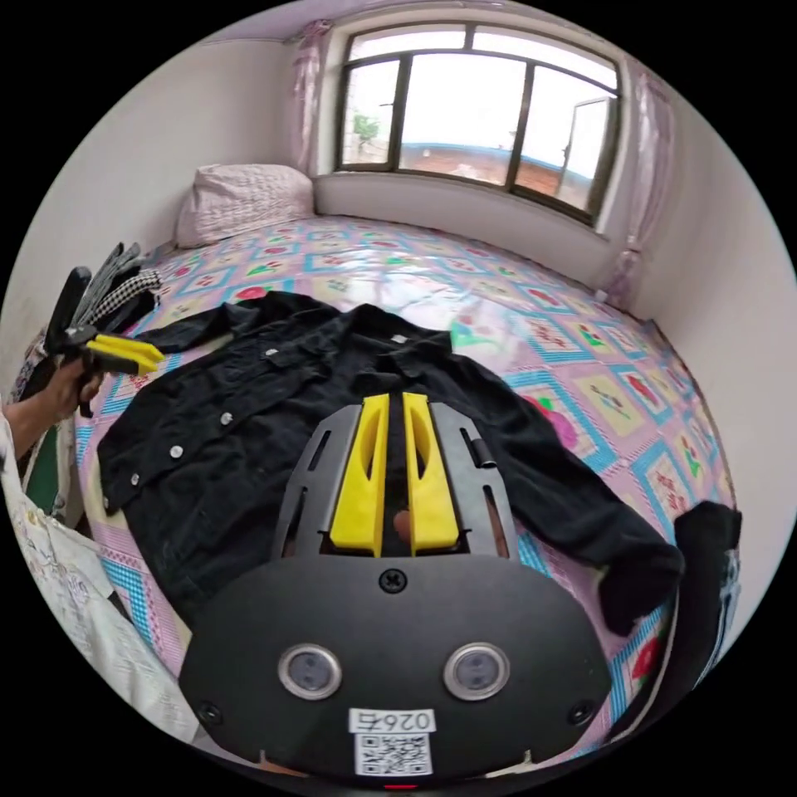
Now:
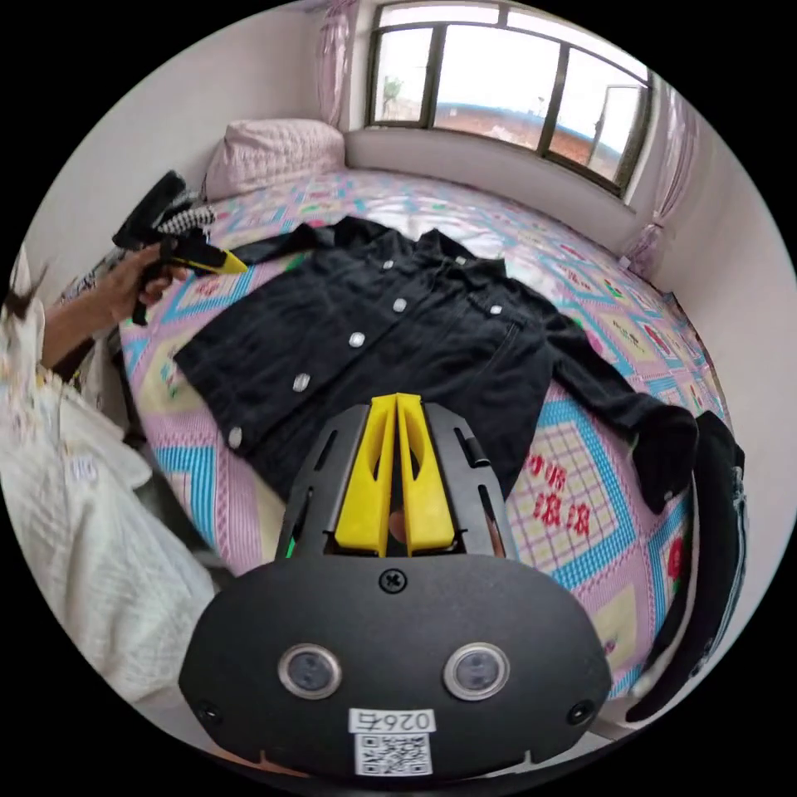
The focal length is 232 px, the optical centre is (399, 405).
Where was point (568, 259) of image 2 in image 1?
[537, 308]
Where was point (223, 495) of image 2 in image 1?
[154, 617]
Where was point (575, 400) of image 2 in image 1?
[533, 535]
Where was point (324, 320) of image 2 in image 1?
[219, 450]
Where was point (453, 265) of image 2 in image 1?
[383, 352]
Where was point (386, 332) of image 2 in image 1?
[278, 472]
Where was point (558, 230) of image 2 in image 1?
[527, 271]
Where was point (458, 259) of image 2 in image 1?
[396, 338]
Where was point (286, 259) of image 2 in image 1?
[210, 346]
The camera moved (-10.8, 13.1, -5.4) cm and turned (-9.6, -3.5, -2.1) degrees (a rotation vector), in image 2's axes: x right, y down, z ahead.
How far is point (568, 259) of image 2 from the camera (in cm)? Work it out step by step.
Same point in image 1: (537, 308)
Lens distortion: too large to triangulate
Depth ≈ 64.7 cm
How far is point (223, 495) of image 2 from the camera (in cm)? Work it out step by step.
Same point in image 1: (154, 617)
Lens distortion: too large to triangulate
Depth ≈ 21.3 cm
